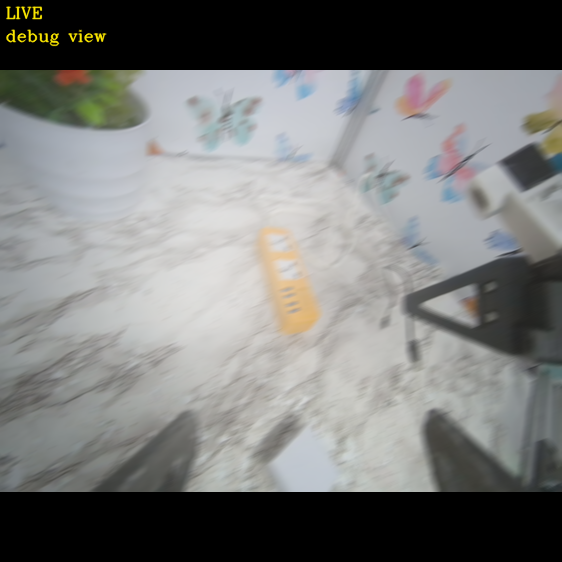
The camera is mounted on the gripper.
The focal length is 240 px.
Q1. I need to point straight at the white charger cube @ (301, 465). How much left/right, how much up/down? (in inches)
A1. 0.2 left, 5.5 down

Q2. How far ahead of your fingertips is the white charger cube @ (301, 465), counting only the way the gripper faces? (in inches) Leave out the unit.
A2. 2.3

